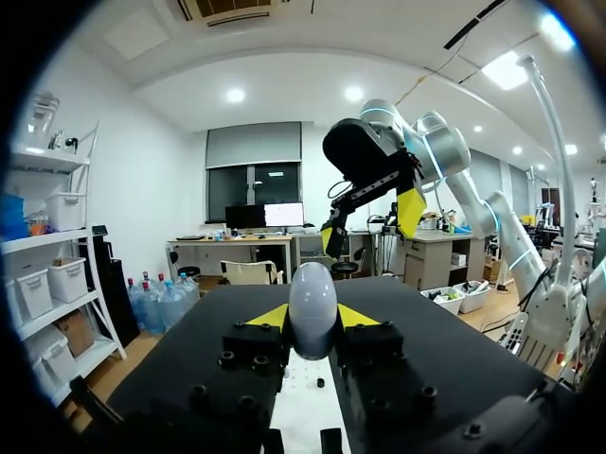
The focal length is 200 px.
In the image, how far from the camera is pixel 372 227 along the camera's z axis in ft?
8.296

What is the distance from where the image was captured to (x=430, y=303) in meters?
0.454

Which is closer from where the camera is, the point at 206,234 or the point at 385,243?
the point at 385,243

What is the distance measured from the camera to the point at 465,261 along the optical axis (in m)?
1.680

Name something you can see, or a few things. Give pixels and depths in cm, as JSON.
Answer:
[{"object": "case", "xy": [312, 305], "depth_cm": 8.7}]

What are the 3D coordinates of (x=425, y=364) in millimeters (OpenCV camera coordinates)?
(188, 222, 235)

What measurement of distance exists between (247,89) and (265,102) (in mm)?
397

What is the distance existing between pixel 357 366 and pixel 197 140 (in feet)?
12.309

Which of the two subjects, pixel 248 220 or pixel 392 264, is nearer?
pixel 392 264

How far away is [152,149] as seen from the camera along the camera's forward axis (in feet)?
5.773

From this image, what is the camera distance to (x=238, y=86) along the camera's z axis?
1.715 meters

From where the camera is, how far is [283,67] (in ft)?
4.882

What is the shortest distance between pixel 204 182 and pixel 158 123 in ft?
4.246

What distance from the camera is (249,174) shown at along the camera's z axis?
2.968 metres

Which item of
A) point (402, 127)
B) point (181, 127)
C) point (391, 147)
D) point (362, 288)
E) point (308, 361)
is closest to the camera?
point (391, 147)

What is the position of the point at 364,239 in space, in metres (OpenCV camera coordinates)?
(0.726, 0.121, 2.720)

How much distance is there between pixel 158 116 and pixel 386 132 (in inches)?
113.82

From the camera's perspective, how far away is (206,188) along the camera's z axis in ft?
9.557
